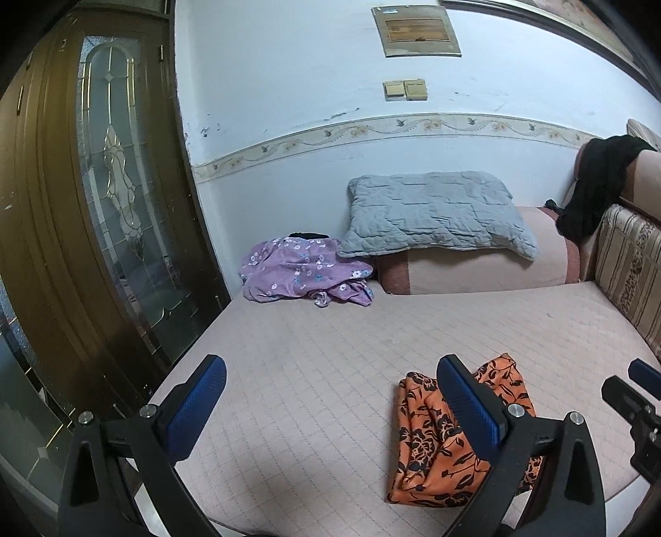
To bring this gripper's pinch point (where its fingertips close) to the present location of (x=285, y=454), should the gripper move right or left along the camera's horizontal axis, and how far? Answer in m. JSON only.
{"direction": "left", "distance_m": 0.078}

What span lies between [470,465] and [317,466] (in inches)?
9.53

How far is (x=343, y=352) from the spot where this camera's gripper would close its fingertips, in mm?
490

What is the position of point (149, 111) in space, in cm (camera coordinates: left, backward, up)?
(84.1, -74.6, 79.9)

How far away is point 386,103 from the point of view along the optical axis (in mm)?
827

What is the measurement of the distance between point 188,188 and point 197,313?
63.5 cm

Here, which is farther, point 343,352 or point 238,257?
point 238,257

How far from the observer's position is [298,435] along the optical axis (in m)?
0.40

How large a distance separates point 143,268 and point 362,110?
43.93 inches

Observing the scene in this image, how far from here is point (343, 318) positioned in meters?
0.73

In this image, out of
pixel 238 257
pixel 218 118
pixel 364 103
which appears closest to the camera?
pixel 364 103

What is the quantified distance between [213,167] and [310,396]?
120.7 cm

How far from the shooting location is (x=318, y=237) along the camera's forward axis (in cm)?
113.0

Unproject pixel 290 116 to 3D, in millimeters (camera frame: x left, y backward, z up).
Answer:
(173, -943, 743)

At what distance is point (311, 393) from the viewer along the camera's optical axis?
0.50 meters

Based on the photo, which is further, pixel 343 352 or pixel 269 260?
pixel 269 260

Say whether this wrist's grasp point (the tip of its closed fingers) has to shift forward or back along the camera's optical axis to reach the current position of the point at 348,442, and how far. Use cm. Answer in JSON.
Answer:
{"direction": "forward", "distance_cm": 24.7}

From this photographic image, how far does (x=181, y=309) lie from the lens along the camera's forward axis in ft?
3.42

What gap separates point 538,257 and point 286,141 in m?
1.12

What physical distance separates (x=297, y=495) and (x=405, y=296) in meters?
0.66

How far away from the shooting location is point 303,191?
1093 mm

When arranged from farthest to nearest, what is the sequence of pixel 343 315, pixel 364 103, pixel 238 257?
pixel 238 257
pixel 364 103
pixel 343 315

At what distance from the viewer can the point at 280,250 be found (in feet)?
3.40

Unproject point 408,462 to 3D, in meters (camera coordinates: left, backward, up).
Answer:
(-0.110, -0.276, -0.250)

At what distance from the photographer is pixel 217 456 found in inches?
14.22

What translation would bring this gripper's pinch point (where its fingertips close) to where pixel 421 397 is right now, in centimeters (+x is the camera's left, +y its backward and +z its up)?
(-15.9, -25.6, -16.3)

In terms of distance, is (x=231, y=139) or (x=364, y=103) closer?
(x=364, y=103)
